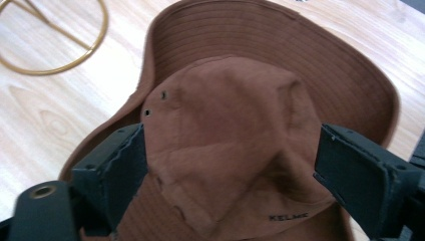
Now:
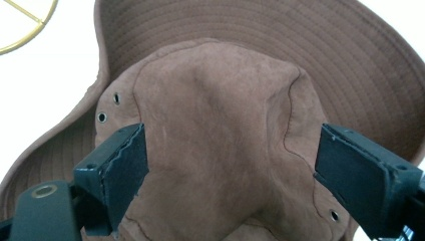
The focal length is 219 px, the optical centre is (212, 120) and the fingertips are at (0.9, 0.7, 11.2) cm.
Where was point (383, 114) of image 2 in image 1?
[362, 115]
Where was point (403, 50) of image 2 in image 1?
[369, 68]
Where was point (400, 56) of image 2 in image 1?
[368, 72]
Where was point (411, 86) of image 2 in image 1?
[379, 92]
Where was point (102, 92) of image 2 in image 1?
[149, 93]
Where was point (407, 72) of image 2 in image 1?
[374, 83]
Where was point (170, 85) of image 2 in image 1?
[208, 82]
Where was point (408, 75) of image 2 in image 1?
[375, 85]
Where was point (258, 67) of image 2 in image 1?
[268, 70]
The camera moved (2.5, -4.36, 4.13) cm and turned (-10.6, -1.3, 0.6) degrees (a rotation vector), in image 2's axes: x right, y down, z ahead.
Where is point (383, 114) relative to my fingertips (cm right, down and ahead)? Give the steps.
Match in image 1: (362, 115)
Lens distortion: small
With the camera's turn undone = (362, 115) rotated by (10.6, 1.3, -0.6) degrees = (373, 72)
Parallax in y = 72 - 114 = -42 px
Pixels from centre = 72 - 120 = -48 px
Depth = (focal length * move down - pixels from centre * move ahead) / parallax = (219 * (-4.36) - (-48) * 4.13) / (-42) = (-954.84 - (-198.24)) / (-42) = -756.6 / (-42) = 18.0 cm
Right of the camera: about 14.3 cm
Down from the camera: about -0.4 cm
Offset = (right, down, depth) - fingertips = (14.3, -0.4, 18.0) - (0.9, 0.7, 11.2) = (13.4, -1.1, 6.8) cm
Between the fingers? no
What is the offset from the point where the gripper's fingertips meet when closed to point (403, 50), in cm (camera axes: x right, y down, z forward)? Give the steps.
Match in image 1: (369, 68)
Lens distortion: small
With the camera's turn undone = (369, 68) rotated by (10.6, 1.3, -0.6) degrees = (387, 19)
Parallax in y = 19 - 50 = -31 px
Pixels from centre = 19 - 120 = -101 px
Depth = (focal length * move down - pixels from centre * move ahead) / parallax = (219 * (-4.36) - (-101) * 4.13) / (-31) = (-954.84 - (-417.13)) / (-31) = -537.71 / (-31) = 17.3 cm
Right of the camera: about 15.3 cm
Down from the camera: about -5.6 cm
Offset = (right, down, depth) - fingertips = (15.3, -5.6, 17.3) - (0.9, 0.7, 11.2) = (14.4, -6.3, 6.1) cm
Between the fingers? no
